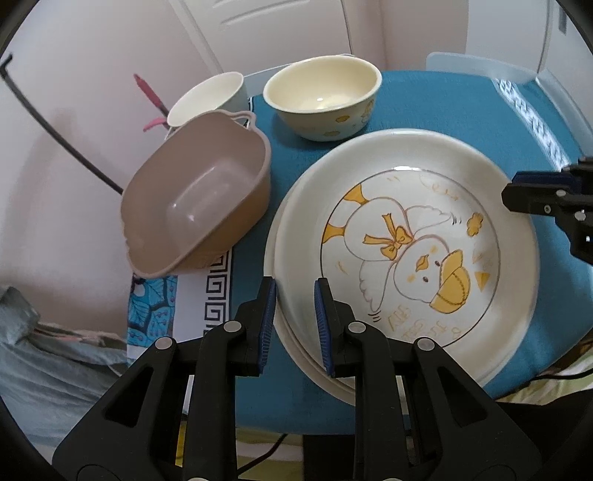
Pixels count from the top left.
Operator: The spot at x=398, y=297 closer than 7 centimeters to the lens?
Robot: no
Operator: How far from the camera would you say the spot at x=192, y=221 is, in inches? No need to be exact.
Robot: 10 inches
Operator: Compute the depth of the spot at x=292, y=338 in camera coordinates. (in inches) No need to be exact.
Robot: 4 inches
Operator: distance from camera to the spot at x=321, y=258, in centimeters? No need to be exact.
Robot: 14 centimeters
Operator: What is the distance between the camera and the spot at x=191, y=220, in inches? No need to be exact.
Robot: 10 inches
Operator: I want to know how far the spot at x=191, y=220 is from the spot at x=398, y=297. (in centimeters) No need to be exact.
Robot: 23 centimeters
